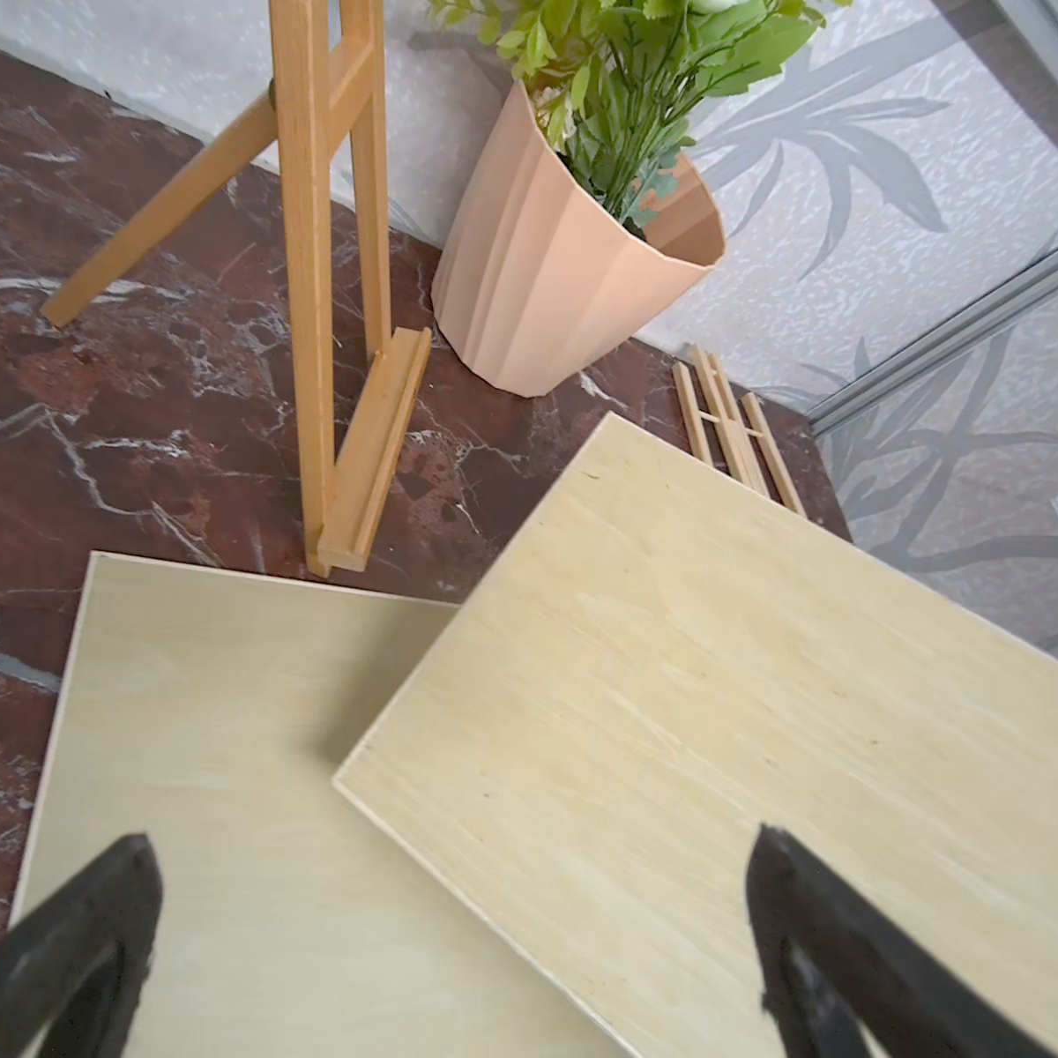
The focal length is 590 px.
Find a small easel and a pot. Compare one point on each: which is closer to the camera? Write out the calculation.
Small easel: at (739, 435), depth ~ 71.3 cm
Pot: at (551, 284), depth ~ 43.3 cm
Compare the depths: 43.3 < 71.3
Answer: pot
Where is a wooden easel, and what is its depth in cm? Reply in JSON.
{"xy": [322, 100], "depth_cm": 21.9}
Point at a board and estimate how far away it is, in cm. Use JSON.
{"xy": [686, 677], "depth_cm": 31.8}
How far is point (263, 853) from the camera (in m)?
0.30
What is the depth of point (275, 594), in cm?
35.7
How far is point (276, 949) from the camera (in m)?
0.28
